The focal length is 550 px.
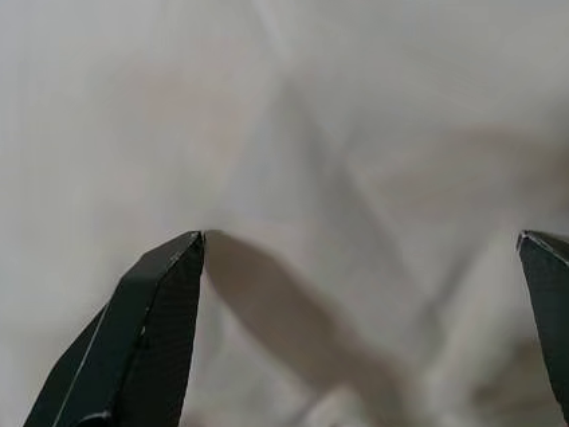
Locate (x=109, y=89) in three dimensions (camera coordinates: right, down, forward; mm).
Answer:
(-35, -25, 110)

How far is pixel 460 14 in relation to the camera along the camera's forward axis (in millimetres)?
88

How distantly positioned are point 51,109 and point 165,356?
0.061 m

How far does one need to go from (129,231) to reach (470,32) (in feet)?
0.262

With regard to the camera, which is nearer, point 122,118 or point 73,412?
point 73,412

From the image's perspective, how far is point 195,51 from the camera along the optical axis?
0.345ft

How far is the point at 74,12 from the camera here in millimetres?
111

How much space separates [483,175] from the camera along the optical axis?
0.105 m

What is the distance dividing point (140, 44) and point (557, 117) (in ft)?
0.263

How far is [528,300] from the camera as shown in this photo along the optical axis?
106mm

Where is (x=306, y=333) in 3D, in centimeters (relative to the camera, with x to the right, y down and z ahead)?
(0.5, 2.5, 11.6)

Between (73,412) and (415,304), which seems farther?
(415,304)

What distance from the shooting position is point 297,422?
129 millimetres

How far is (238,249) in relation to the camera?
11.2 centimetres

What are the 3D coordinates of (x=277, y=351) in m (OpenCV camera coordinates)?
(-0.001, 0.029, 0.119)

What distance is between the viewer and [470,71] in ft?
0.302

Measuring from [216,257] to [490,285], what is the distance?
0.056m

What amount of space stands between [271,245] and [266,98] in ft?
0.098

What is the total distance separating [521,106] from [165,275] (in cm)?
6.8

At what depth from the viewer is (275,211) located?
110 millimetres
